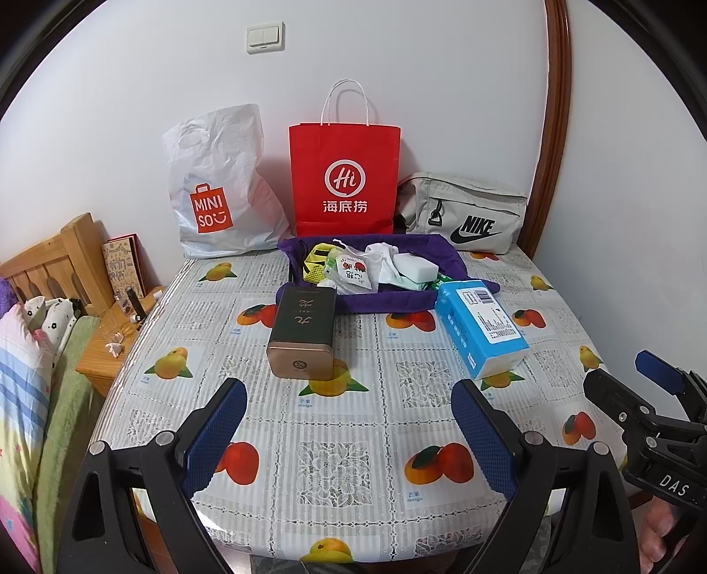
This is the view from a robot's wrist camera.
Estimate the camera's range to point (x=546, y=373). Approx. 35.0 cm
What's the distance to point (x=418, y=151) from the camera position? Approx. 60.4 cm
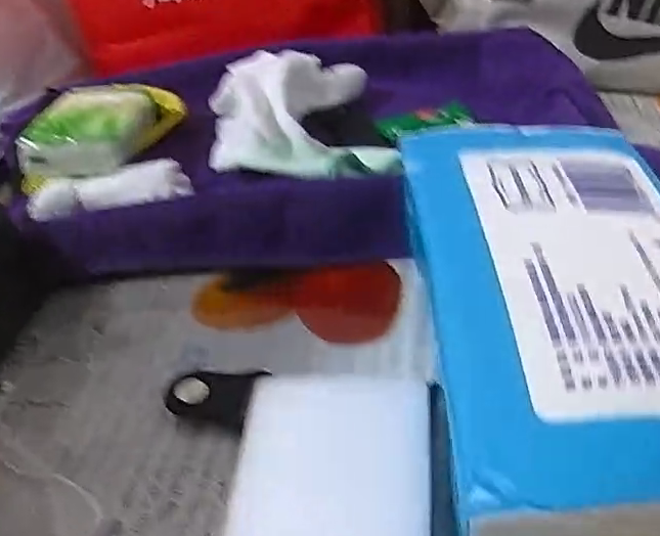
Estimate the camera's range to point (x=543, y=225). Approx. 17.5 cm
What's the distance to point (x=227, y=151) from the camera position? Approx. 29.8 cm
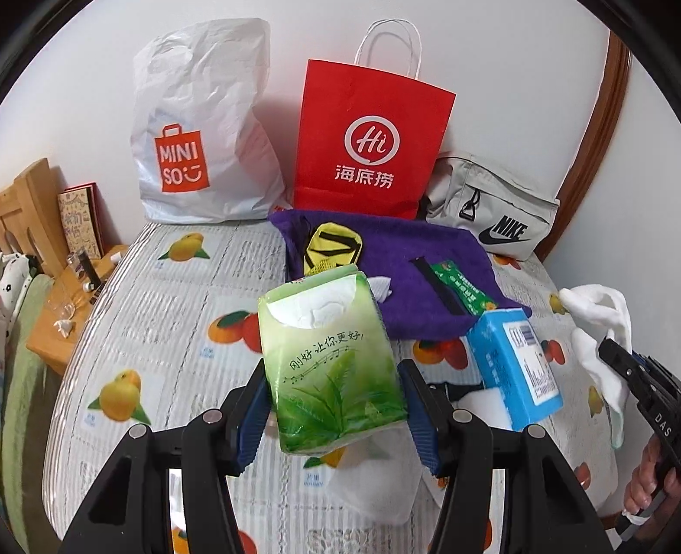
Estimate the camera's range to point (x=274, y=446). Approx. 20.6 cm
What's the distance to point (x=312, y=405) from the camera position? Approx. 9.2 cm
